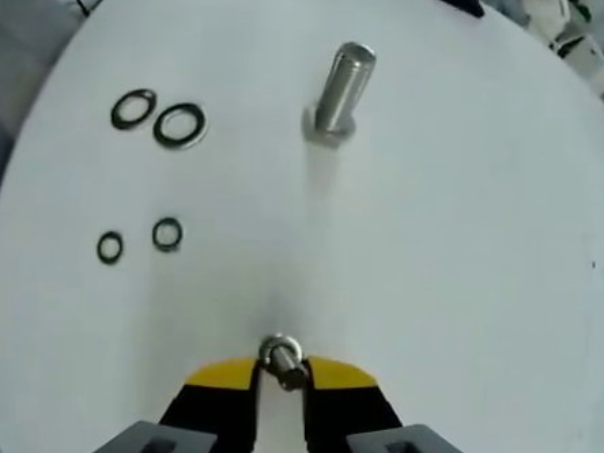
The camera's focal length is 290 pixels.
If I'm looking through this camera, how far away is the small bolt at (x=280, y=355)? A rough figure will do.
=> 125mm.
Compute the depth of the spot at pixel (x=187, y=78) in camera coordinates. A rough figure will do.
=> 170mm.
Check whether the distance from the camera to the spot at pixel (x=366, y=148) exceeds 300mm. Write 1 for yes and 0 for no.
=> 0
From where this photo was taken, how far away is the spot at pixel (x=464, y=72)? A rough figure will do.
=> 227mm.
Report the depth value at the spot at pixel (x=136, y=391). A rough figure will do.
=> 114mm.
